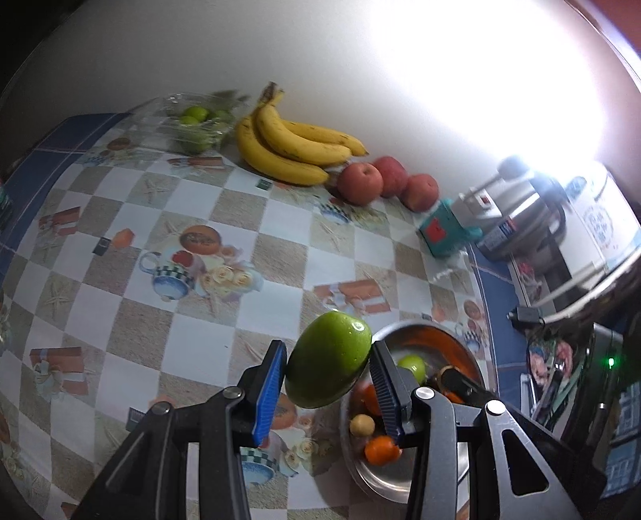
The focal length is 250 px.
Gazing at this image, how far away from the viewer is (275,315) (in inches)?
10.27

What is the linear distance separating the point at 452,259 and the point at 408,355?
26.6cm

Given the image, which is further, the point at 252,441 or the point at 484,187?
the point at 484,187

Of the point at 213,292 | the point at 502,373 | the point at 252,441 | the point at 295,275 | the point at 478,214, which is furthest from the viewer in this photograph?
the point at 502,373

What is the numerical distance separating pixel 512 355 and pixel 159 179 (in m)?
0.72

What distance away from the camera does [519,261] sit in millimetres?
590

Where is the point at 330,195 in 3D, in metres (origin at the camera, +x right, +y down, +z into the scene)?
(0.009, -0.141, 0.387)

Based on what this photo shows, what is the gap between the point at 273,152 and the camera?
335 millimetres

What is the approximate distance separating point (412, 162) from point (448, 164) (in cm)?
9.0

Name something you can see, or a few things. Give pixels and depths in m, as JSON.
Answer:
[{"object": "green mango", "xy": [327, 366], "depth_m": 0.106}, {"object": "steel bowl", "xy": [424, 332], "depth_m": 0.297}]

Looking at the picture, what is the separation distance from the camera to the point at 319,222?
0.34m

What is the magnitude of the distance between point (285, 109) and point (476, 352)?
557 millimetres

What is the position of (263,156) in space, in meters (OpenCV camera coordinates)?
(-0.092, -0.189, 0.329)

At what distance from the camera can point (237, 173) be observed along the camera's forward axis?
13.17 inches

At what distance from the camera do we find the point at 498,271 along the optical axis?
1.701 ft

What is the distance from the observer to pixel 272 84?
28.4 cm

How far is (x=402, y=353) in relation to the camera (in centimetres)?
29.5
